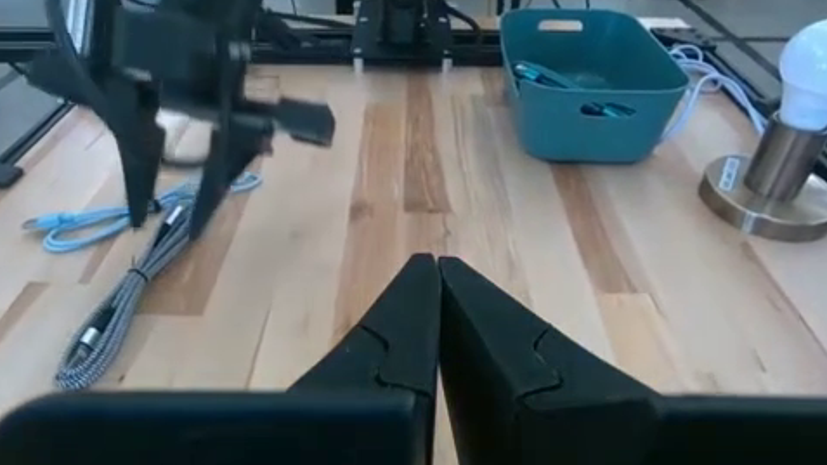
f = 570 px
Operator: Which direction and how far sideways to align the fingertips with the teal bin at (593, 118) in inches?
Robot: right 6.5
Operator: What is the projected distance from the fingertips to the teal bin along the approach direction in inches? Leave out the unit.
Robot: 14.6
